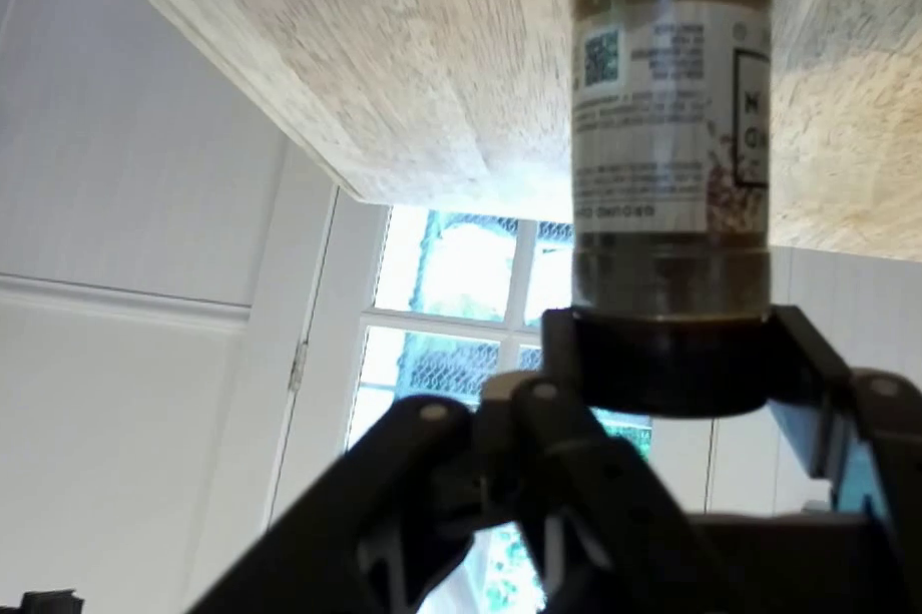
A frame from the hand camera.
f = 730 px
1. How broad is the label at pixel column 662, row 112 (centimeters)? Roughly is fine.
4 cm
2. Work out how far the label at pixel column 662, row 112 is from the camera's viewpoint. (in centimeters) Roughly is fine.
15 cm
